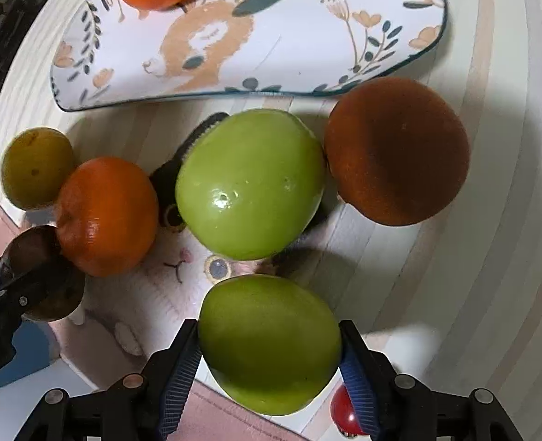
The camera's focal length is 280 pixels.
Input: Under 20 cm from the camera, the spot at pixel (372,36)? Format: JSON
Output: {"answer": true}
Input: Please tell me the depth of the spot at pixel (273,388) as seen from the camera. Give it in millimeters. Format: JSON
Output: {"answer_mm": 83}
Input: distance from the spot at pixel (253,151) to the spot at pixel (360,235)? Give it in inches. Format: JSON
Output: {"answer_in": 2.7}
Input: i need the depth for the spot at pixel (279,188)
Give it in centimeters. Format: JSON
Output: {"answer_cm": 9.1}
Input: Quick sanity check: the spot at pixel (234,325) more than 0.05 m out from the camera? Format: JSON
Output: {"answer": true}
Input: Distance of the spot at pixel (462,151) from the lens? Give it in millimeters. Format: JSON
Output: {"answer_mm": 79}
